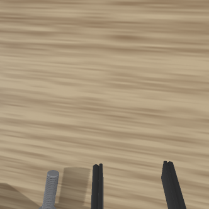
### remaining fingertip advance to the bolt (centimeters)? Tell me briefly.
The bolt is 1.4 centimetres ahead.

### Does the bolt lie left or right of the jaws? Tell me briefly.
Left for the bolt.

